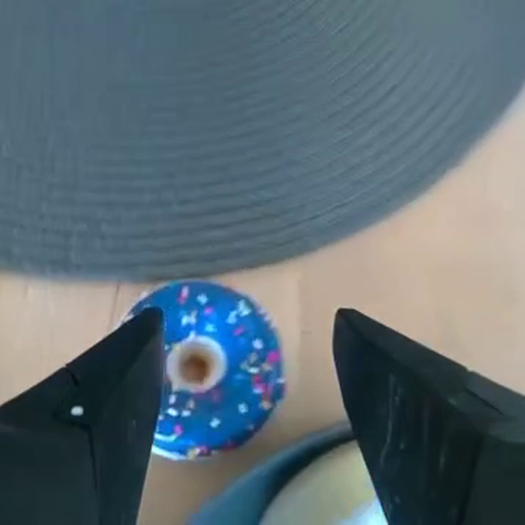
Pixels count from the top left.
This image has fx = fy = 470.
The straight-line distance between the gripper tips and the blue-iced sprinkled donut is 1.8 centimetres.
